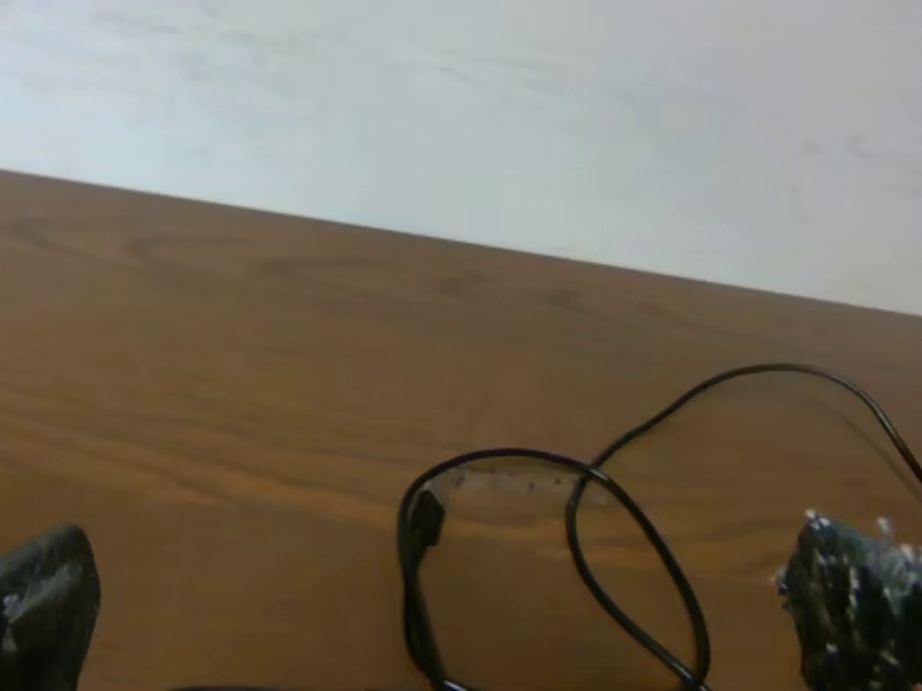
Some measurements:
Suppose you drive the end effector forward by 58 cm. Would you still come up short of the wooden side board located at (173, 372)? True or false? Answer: False.
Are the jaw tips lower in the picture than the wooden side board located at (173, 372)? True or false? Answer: True.
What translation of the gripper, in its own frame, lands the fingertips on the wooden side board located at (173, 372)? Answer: 14.9 cm to the left / 10.9 cm down / 28.6 cm forward.
